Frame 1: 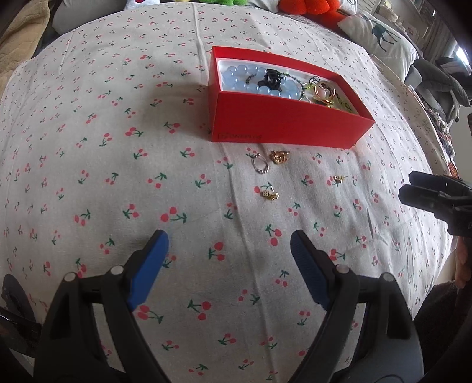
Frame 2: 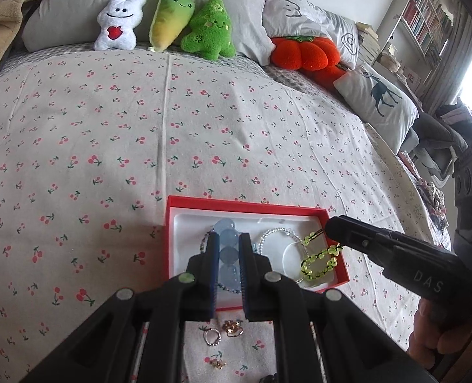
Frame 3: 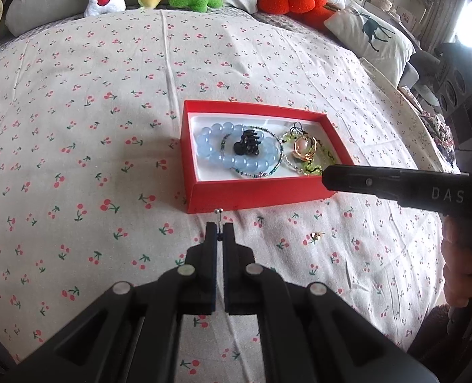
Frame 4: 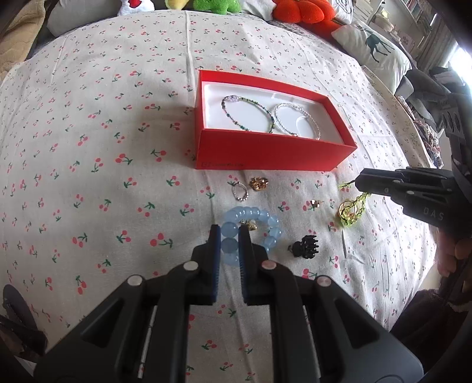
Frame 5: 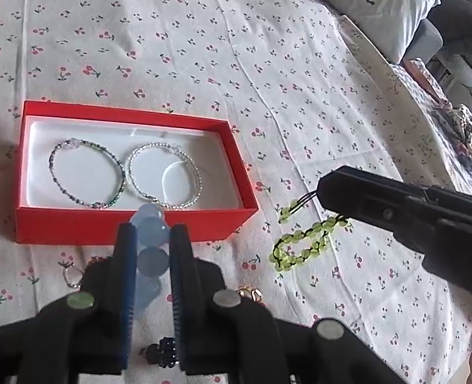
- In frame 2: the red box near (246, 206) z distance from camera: 184 mm
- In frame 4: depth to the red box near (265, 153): 164 mm
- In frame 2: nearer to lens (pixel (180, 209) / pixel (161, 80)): pixel (180, 209)
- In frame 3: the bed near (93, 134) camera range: 182 mm
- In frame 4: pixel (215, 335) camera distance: 108 mm
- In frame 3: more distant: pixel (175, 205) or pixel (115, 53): pixel (115, 53)
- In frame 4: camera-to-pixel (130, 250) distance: 126 mm
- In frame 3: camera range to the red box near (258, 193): 176 mm
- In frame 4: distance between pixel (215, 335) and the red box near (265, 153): 165 mm
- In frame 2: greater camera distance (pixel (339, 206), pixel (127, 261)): pixel (339, 206)
